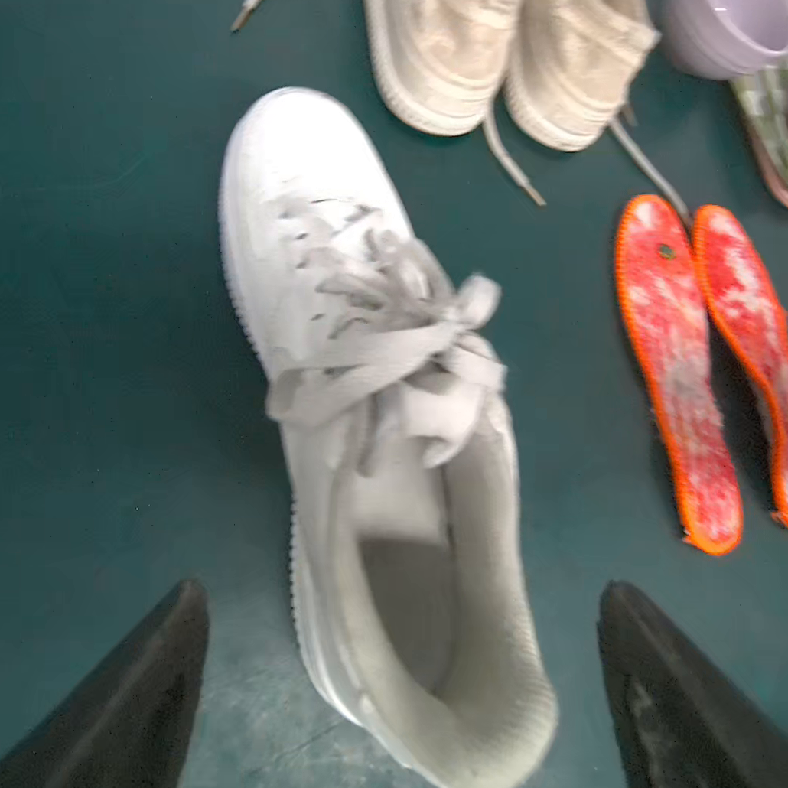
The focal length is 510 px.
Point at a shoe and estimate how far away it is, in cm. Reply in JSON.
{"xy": [369, 405], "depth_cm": 16.3}
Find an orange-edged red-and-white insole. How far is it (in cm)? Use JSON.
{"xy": [741, 297], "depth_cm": 39.0}
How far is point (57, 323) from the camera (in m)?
0.23
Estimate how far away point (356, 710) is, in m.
0.17
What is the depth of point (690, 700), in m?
0.07
